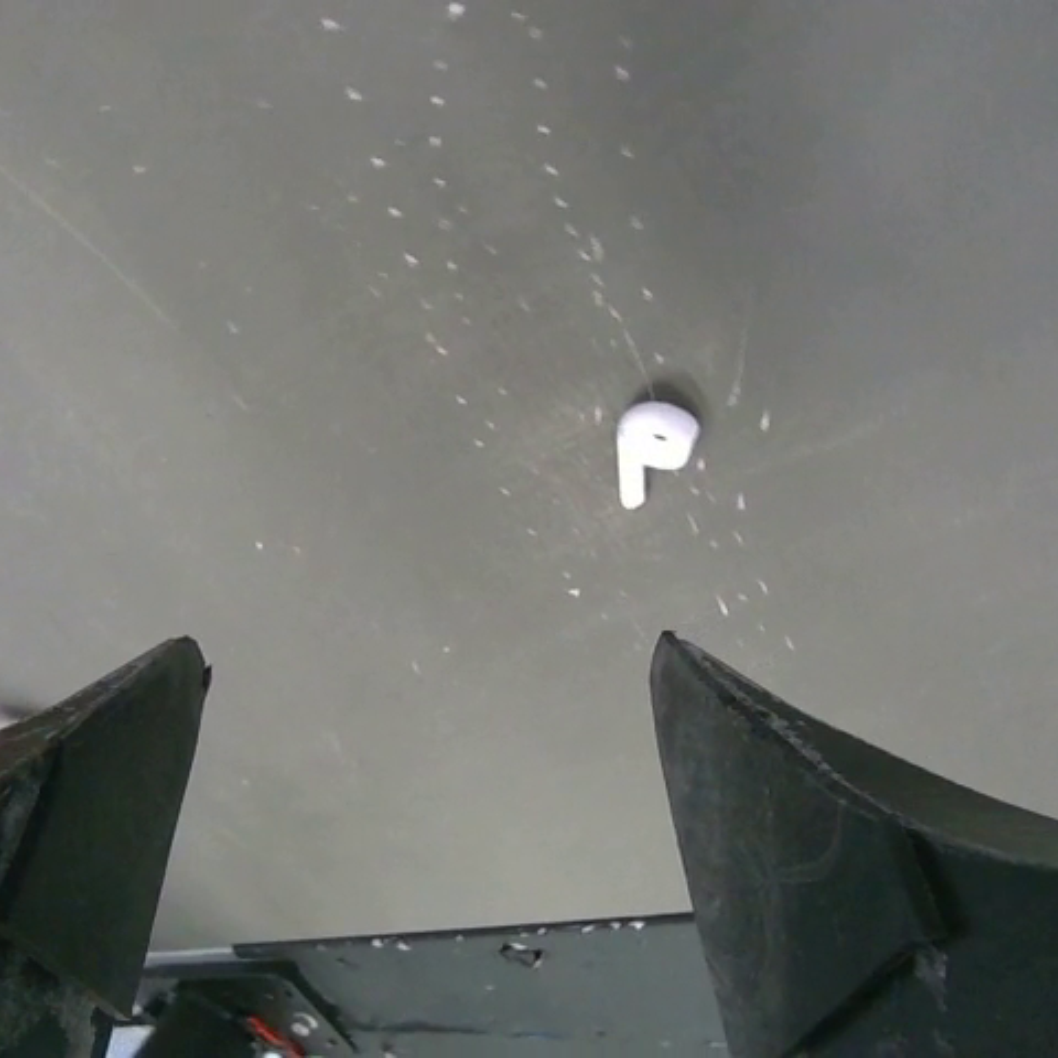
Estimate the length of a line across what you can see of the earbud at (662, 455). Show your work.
Actual span ≈ 1.7 cm
Edge pixels: (618, 455), (688, 455)
Apparent span = 688 − 618 = 70 px
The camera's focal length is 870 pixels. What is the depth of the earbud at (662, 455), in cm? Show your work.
Depth = focal length × actual span ÷ apparent span = 870 × 1.7 ÷ 70 = 21.1 cm
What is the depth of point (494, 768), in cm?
30.9
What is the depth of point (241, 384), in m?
0.26
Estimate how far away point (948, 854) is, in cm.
6.3
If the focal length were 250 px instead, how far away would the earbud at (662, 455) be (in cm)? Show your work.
Depth = focal length × actual span ÷ apparent span = 250 × 1.7 ÷ 70 = 6.1 cm
